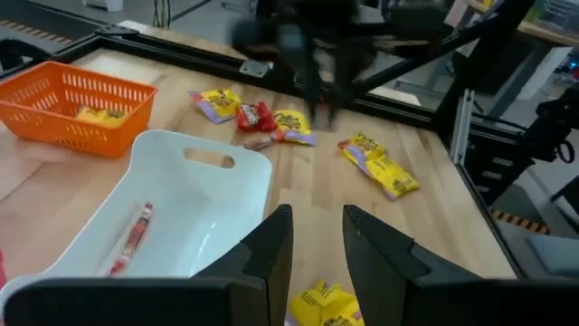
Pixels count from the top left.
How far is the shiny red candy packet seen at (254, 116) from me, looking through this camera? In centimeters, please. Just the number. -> 47.9
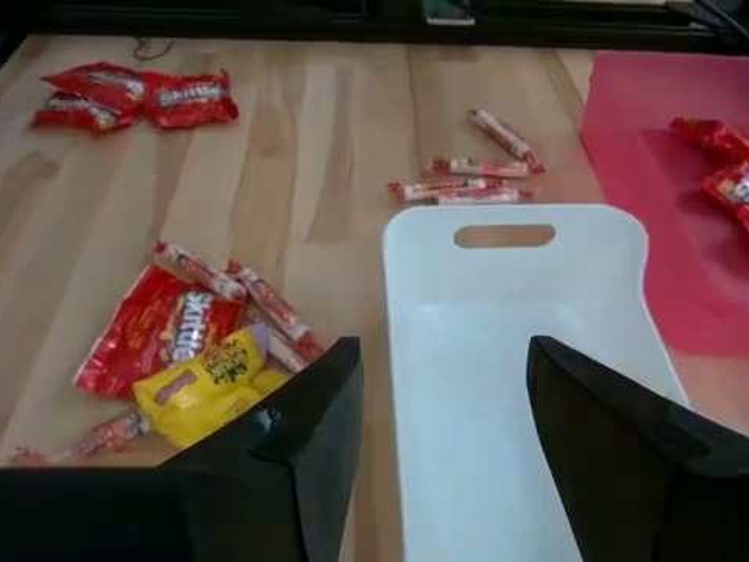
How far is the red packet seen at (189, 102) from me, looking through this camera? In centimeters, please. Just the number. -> 42.7
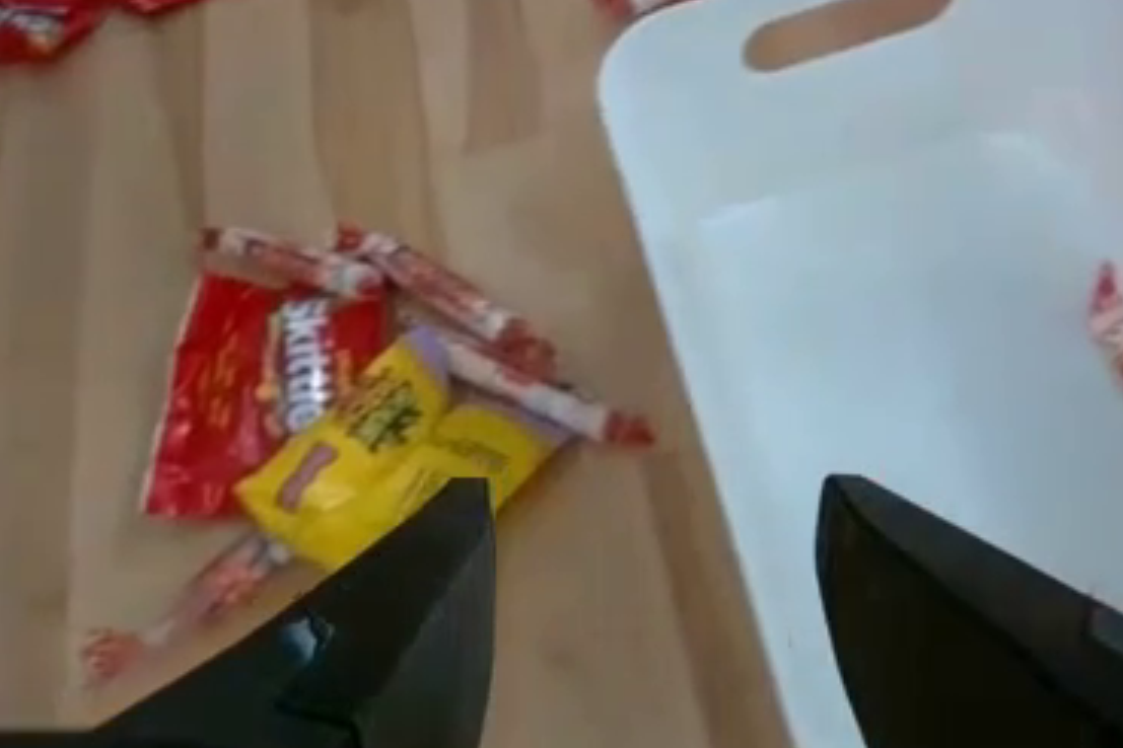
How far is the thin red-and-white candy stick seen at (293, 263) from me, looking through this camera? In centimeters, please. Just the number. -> 32.4
